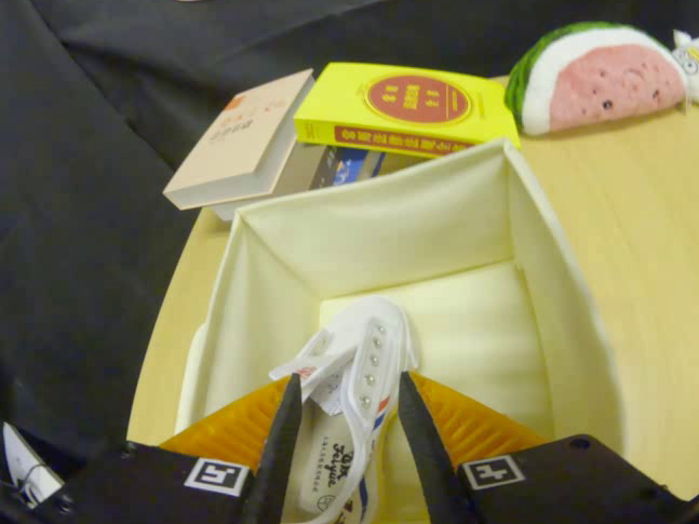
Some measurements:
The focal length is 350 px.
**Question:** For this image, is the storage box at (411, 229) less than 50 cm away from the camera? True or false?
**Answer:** true

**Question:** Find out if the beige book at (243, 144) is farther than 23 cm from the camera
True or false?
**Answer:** true

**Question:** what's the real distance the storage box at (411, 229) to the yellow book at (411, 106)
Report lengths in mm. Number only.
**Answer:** 226

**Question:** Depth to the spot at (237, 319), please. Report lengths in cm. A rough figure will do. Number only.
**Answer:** 22

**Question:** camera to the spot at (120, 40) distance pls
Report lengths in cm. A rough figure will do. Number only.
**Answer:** 49

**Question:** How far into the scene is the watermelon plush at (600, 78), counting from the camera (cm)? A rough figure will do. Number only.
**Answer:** 28

